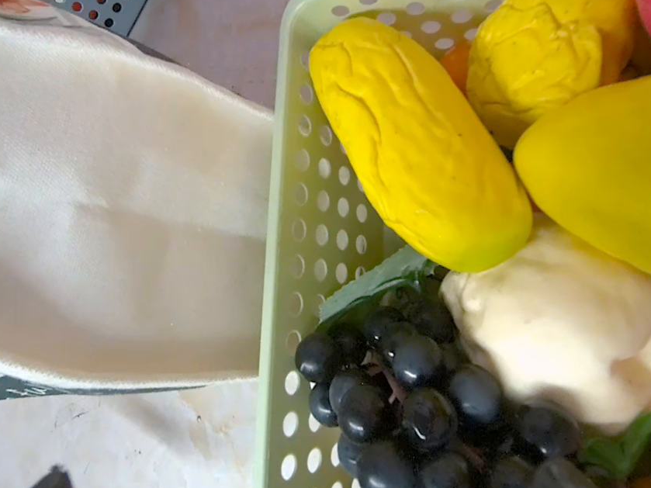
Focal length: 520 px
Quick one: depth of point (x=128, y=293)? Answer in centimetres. 19.1 cm
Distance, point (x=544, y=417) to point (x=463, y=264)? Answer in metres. 0.048 m
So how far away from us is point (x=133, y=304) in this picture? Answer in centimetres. 19.4 cm
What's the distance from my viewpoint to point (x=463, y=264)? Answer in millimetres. 177 mm
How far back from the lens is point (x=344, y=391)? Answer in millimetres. 198 mm
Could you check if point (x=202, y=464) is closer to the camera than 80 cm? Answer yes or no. yes
